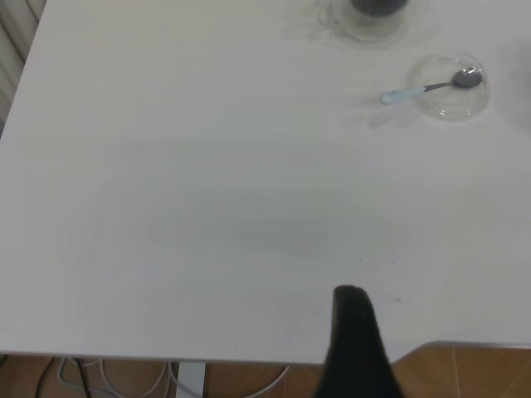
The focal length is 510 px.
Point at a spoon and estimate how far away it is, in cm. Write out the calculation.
Position in the image: (469, 78)
Opposite edges: (379, 98), (481, 75)
Size in the image = √((481 − 379)² + (98 − 75)²) = 105 px
Real size ≈ 11.9 cm
Depth = focal length × real size ÷ size in the image = 510 × 11.9 ÷ 105 = 57.8 cm
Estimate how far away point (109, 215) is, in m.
0.51
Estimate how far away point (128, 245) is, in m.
0.49
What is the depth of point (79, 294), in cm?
47.1
